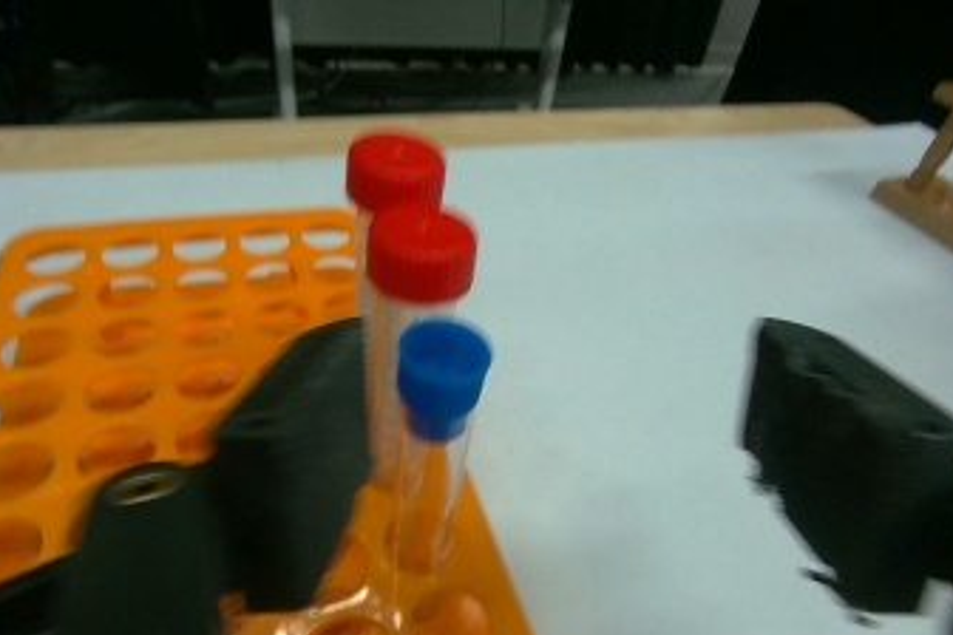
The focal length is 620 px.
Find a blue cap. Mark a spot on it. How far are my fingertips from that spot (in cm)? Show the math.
Where the fingertips would meet: at (558, 377), depth: about 11.2 cm
Blue cap: at (446, 355), depth: about 10.8 cm
Ahead = object depth - fingertip depth = 10.8 - 11.2 = -0.4 cm
Right of the fingertips: about -2.0 cm
Down from the fingertips: about -0.4 cm
Straight-line distance = sqrt(ahead^2 + right^2 + down^2) = sqrt((-0.4)^2 + (-2.0)^2 + (-0.4)^2) = 2.1 cm
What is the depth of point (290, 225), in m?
0.239
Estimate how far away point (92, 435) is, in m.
0.157
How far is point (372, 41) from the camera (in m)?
1.617
